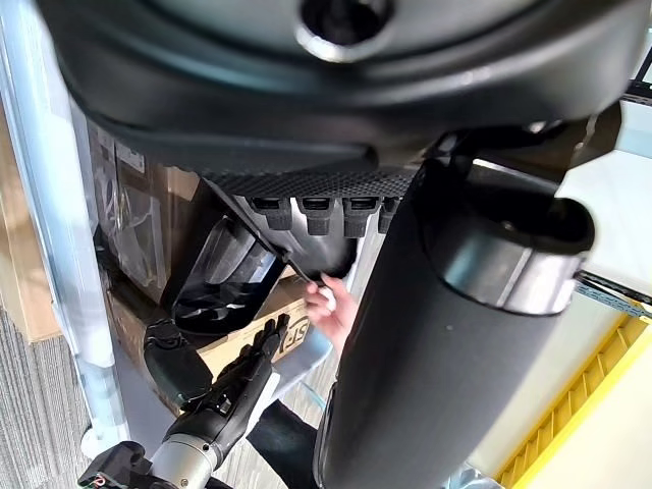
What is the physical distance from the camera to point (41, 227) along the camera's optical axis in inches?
7.41

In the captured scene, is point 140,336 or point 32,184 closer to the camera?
point 32,184

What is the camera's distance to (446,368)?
62 mm

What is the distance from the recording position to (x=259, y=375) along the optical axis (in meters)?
0.29

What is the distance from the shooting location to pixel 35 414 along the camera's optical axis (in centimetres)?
63.4

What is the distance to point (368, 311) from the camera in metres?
0.07

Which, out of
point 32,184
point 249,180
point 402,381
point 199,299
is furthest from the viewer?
point 199,299

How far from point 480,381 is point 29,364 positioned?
825mm

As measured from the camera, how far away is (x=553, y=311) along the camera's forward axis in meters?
0.06

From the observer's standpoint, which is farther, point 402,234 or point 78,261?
point 78,261

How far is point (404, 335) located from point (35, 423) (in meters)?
0.93

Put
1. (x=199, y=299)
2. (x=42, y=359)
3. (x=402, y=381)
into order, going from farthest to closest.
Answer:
(x=42, y=359), (x=199, y=299), (x=402, y=381)

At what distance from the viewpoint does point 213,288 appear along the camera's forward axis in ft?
1.23

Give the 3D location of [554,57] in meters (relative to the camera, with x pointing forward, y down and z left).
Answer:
(0.037, -0.024, -0.025)

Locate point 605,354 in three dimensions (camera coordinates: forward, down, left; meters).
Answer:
(1.023, 0.321, -0.877)

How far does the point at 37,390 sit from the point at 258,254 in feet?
2.02

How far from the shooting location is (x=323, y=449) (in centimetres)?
10.0

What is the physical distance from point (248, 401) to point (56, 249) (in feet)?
0.60

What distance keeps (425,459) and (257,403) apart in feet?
0.80

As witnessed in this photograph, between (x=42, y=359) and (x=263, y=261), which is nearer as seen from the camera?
(x=263, y=261)

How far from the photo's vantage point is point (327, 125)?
4.6 cm

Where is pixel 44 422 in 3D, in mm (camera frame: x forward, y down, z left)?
(656, 354, 633)

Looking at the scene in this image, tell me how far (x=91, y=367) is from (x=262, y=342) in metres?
0.14
